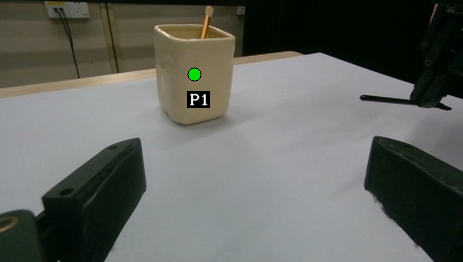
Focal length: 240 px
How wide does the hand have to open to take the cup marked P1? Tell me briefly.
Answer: The cup marked P1 is roughly 9.7 cm across.
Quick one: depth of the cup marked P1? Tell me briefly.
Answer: The cup marked P1 is at a depth of 26.9 cm.
